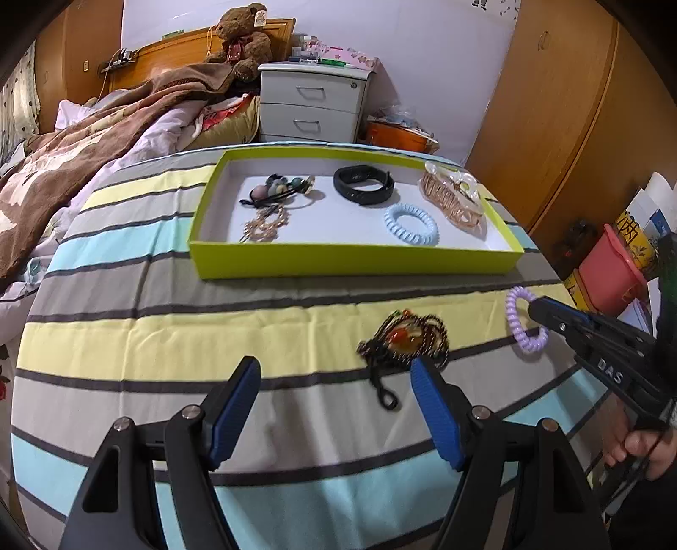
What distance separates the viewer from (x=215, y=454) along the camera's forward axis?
6.0 cm

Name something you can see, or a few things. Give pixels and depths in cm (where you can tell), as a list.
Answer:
- black wristband [363, 184]
- lime-green tray [351, 258]: 16.9 cm
- blue spiral hair tie [411, 223]
- dark beaded bracelet [406, 339]

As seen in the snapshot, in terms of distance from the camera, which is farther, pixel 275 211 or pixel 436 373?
pixel 275 211

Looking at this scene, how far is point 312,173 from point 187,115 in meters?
0.668

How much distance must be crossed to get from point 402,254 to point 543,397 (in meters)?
0.166

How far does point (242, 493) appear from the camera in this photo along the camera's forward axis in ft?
0.308

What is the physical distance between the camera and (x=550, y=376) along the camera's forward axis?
158 mm

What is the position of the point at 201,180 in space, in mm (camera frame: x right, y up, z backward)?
(-146, 121, -240)

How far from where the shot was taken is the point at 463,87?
35.69 inches

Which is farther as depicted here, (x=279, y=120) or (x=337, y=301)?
(x=279, y=120)

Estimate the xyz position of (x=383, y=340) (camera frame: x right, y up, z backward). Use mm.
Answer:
(28, -28, -146)

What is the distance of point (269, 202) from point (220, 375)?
5.99 inches

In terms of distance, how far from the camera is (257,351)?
0.471 ft

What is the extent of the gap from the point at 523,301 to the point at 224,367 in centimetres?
25.6

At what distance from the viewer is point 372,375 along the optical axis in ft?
0.473

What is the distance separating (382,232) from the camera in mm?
221

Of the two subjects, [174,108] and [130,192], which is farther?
[174,108]

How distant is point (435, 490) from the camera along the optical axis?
0.105 m
